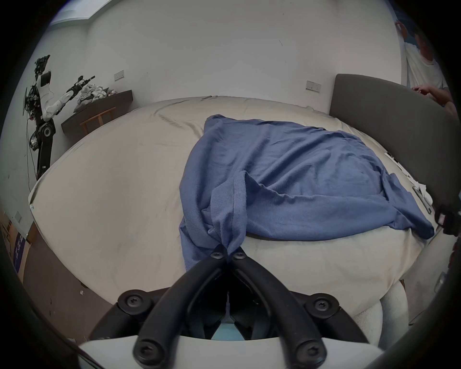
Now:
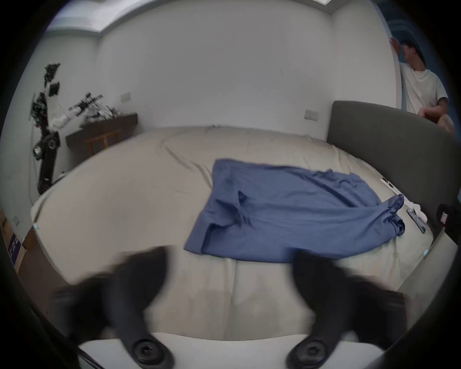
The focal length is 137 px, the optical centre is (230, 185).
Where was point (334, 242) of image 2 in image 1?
[341, 194]
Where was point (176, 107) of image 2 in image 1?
[172, 80]
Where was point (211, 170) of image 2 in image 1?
[203, 126]
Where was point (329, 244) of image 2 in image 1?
[335, 195]
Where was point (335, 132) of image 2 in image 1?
[338, 105]
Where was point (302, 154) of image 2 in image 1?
[303, 119]
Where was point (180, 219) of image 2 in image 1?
[162, 167]
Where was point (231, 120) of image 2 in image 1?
[229, 90]
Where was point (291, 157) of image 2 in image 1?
[291, 119]
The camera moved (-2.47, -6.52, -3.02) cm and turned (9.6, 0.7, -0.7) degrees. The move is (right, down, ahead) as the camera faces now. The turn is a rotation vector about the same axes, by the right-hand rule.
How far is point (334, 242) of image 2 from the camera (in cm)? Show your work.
In image 1: (341, 194)
Lens distortion: too large to triangulate
Estimated depth ≈ 20.3 cm
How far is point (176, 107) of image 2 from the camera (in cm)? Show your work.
In image 1: (172, 80)
Lens distortion: too large to triangulate
Estimated depth ≈ 123.5 cm
